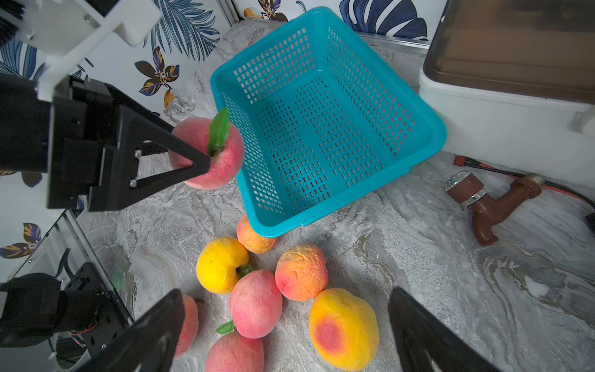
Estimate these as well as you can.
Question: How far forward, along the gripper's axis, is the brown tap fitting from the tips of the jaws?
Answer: That'd be 18.1 centimeters.

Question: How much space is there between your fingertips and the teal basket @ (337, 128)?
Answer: approx 35.7 centimeters

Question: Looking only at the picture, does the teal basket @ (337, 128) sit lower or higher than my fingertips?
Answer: In the picture, the teal basket @ (337, 128) appears higher than the fingertips.

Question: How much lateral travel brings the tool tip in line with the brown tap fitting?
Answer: From here, 22.9 centimeters to the right.

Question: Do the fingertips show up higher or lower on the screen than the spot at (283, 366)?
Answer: In the photo, the fingertips appear higher than the spot at (283, 366).

